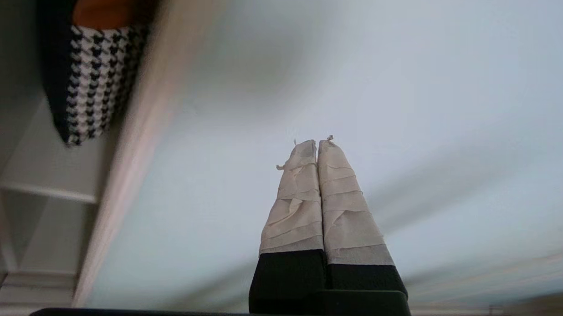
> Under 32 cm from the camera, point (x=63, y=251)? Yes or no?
No.
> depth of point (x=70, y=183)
~45.8 cm.
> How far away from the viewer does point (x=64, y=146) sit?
~48.1 cm.
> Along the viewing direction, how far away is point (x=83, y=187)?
~46.6 cm.
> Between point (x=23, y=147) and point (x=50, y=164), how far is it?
~4.2 cm.
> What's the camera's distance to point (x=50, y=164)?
~45.6 cm.
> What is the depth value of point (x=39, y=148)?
~45.4 cm.
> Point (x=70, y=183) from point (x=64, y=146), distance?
~6.7 cm.
